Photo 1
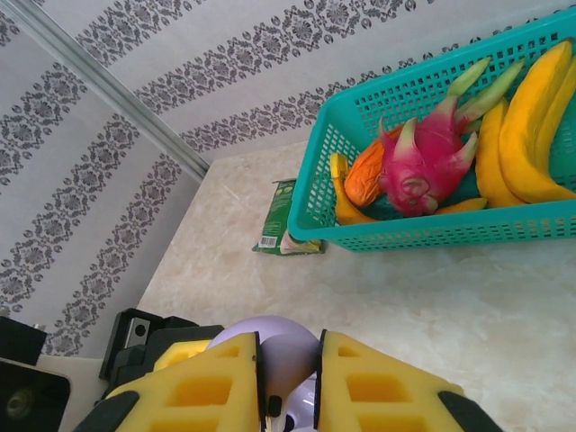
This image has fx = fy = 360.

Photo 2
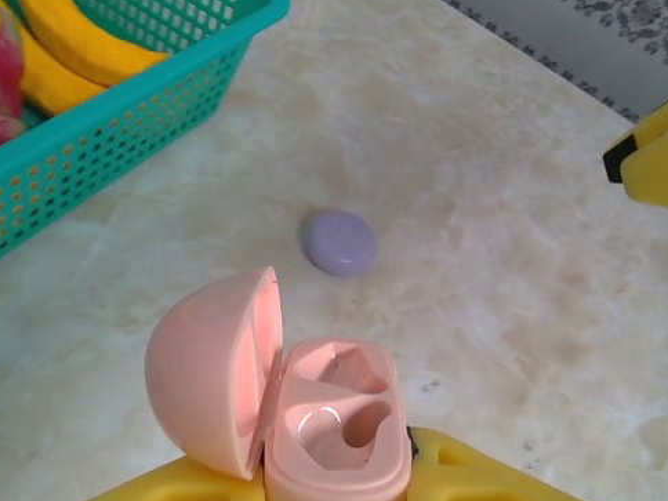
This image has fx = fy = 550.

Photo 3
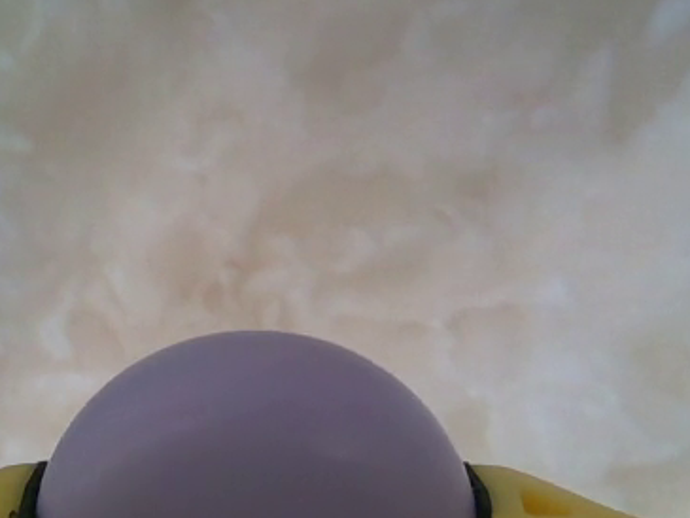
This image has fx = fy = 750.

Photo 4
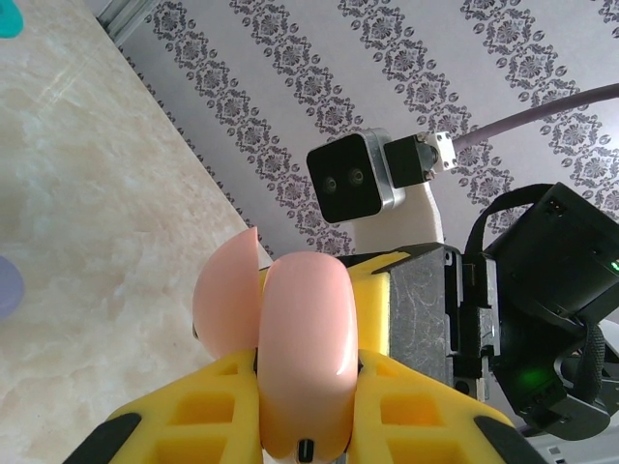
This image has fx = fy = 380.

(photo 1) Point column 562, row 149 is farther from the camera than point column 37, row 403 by two hundred seventy-nine millimetres.
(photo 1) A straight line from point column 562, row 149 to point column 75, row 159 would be eight hundred two millimetres long.
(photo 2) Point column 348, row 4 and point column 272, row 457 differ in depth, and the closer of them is point column 272, row 457.
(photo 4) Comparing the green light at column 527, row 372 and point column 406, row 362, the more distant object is the green light at column 527, row 372.
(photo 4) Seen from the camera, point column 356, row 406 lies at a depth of sixty-six millimetres.
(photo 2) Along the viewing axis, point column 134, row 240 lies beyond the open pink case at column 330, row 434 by two hundred sixty-eight millimetres.
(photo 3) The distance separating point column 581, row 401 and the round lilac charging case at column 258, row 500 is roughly one hundred twenty-four millimetres.
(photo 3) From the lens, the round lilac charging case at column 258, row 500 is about seventy-six millimetres away.
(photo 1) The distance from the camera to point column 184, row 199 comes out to eight hundred ninety-seven millimetres.
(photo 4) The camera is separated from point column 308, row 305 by seventy-five millimetres.
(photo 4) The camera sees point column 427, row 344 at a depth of one hundred twenty-six millimetres.
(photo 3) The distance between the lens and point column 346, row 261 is one hundred ninety-six millimetres.
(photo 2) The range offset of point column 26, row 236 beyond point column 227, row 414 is two hundred fifty-six millimetres.
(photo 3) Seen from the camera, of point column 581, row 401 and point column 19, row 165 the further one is point column 19, row 165.
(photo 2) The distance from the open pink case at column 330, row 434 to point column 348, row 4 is five hundred ninety-two millimetres.
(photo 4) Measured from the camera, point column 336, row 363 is seventy millimetres away.
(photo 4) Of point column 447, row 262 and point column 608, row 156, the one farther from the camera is point column 608, row 156.
